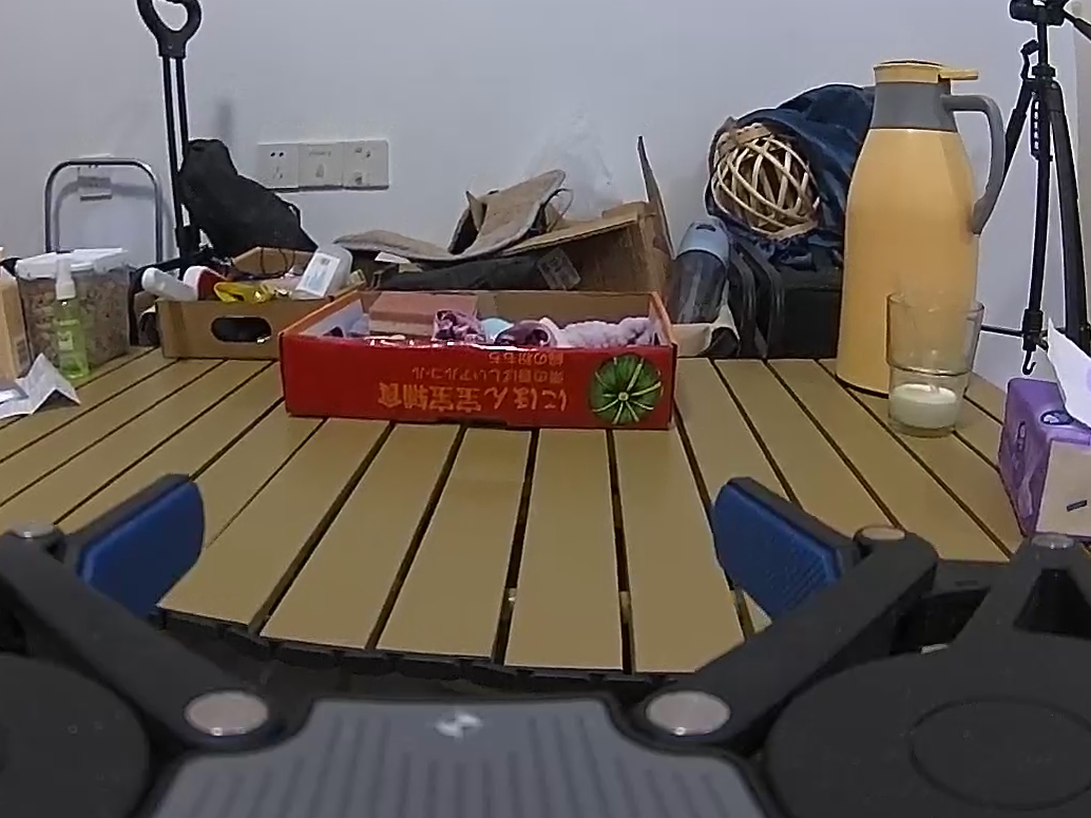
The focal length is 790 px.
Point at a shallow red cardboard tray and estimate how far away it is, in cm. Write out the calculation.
Pixel: (332, 377)
Edge pixels: (281, 357), (674, 360)
Span in the image = sqrt((674 - 281)^2 + (360 - 357)^2) = 393 px
Physical span: about 31.7 cm
Depth = focal length * physical span / span in the image = 790 * 31.7 / 393 = 63.7 cm
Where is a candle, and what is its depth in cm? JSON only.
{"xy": [919, 405], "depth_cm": 54.3}
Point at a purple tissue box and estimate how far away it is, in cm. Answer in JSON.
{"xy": [1077, 482], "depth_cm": 33.9}
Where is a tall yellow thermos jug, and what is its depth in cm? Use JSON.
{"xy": [913, 210], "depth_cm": 60.5}
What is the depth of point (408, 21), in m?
1.34
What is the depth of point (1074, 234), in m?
0.90
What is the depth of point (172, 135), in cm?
117.9
